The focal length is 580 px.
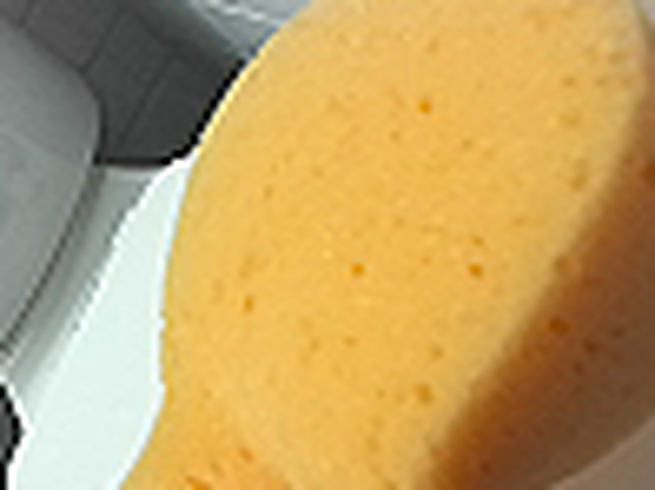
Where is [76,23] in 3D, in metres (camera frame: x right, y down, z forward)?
(-0.259, -0.229, 0.582)

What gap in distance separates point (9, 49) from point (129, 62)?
0.20 metres

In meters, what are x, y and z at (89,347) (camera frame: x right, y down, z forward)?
(-0.160, 0.069, 0.371)

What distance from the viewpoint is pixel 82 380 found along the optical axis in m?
0.36

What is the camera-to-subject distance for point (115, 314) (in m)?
0.37

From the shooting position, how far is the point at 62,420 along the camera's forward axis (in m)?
0.36

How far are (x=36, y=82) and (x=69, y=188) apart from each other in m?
0.09

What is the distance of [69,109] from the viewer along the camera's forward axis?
47.5cm

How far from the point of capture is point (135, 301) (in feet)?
1.18

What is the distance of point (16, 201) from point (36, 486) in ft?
0.72

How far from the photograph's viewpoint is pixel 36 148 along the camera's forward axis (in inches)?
17.54

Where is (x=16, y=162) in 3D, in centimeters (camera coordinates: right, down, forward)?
(-24.4, -6.6, 43.3)

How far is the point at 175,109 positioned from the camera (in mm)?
696

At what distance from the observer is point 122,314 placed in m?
0.36

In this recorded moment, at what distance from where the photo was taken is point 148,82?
2.168 ft
